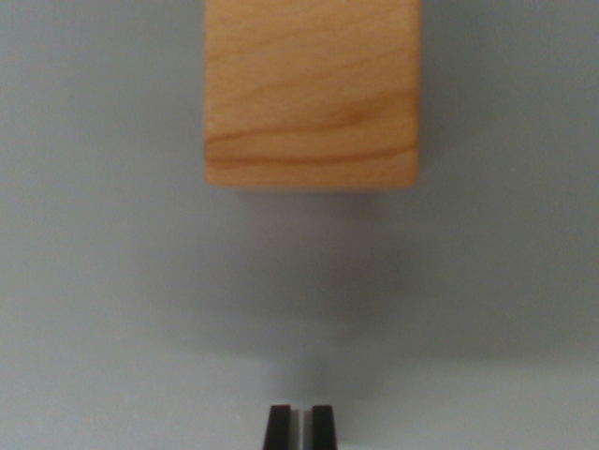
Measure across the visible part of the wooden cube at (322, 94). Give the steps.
Real span ≈ 4.3 cm
Opposite edges: (205, 94), (417, 94)
Apparent span = 417 − 205 = 212 px
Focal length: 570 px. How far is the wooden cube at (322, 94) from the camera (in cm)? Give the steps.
Depth = focal length × real span / apparent span = 570 × 4.3 / 212 = 11.6 cm
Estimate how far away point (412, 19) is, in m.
0.115
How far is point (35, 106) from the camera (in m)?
0.159
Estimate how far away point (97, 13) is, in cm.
15.8
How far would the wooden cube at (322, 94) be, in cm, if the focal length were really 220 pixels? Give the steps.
Depth = focal length × real span / apparent span = 220 × 4.3 / 212 = 4.5 cm
